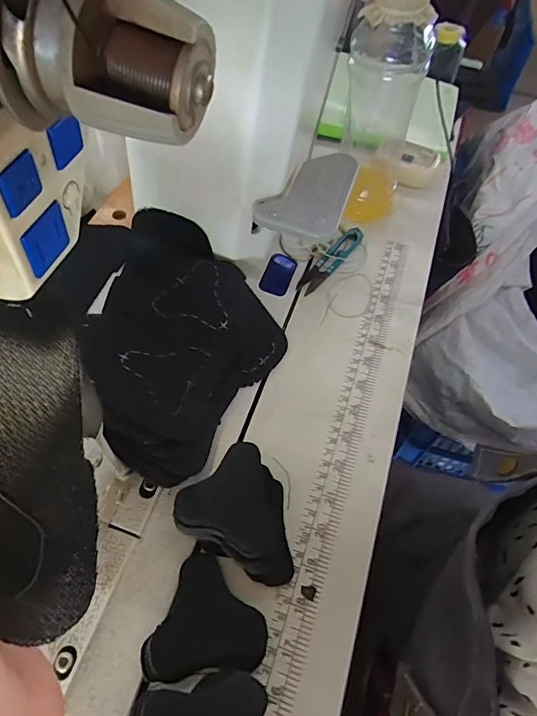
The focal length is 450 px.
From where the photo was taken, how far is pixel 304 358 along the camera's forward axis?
410 millimetres

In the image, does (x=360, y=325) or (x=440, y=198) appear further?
(x=440, y=198)

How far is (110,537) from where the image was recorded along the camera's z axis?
1.001ft

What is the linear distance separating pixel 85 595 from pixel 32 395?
74mm

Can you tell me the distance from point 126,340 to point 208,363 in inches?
2.80

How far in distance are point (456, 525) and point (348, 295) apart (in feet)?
0.83

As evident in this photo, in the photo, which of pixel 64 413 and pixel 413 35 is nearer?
pixel 64 413

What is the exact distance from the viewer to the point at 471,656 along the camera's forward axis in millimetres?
247

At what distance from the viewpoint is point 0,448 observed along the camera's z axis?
15.9 cm

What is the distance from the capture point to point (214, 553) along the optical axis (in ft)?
1.03

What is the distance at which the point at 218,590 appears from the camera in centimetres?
29.6

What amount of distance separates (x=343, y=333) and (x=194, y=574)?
24.1 centimetres

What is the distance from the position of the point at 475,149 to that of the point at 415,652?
902 millimetres

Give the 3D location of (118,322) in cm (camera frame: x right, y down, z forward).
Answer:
(-13.2, -3.1, 38.8)

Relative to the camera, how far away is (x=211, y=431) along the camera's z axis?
345mm

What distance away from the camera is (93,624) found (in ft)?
0.92

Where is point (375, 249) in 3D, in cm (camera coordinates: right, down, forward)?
(11.6, -11.8, 48.6)

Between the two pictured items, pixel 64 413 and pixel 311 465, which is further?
pixel 311 465

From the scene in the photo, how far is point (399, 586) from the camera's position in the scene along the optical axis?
408 millimetres

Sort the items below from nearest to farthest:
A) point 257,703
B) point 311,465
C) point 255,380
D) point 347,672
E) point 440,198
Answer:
point 257,703 < point 347,672 < point 311,465 < point 255,380 < point 440,198

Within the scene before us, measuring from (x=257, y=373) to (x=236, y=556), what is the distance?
153 mm

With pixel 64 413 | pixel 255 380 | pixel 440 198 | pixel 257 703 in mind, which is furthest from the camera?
pixel 440 198

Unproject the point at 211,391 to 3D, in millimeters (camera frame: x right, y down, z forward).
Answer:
(-47, 27, 366)
